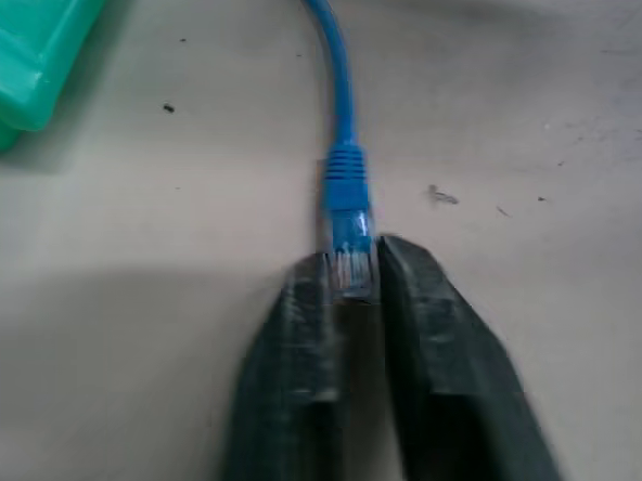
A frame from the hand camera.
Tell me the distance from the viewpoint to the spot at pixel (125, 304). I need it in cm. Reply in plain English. I'd say 9.2 cm.
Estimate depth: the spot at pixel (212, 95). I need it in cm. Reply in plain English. I'd estimate 12.0 cm.
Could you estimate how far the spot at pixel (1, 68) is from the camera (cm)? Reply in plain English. 8.8 cm from the camera.
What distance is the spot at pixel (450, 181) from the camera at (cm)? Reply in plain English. Maybe 11.3 cm.
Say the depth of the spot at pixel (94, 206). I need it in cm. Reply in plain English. The depth is 10.2 cm.
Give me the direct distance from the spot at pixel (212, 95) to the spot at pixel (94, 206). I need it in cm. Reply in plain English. That's roughly 4.4 cm.
